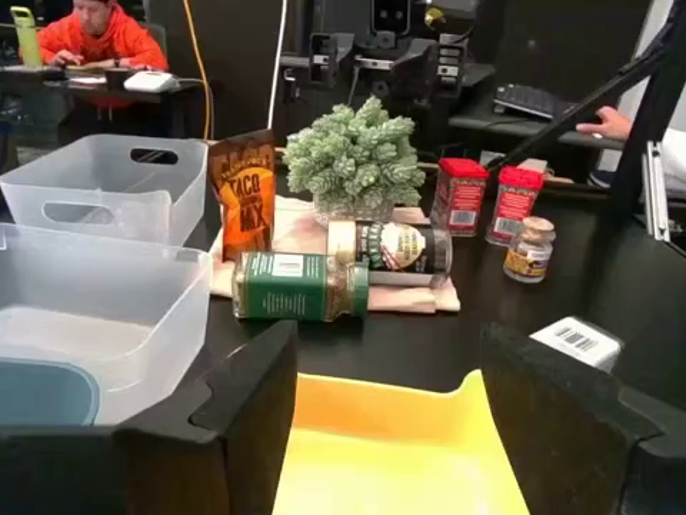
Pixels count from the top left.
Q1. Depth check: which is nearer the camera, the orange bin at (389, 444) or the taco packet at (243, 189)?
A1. the orange bin

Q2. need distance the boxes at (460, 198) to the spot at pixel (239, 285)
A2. roughly 30.9 cm

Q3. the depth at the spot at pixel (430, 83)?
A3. roughly 51.5 cm

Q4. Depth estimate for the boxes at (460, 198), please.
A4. roughly 55.3 cm

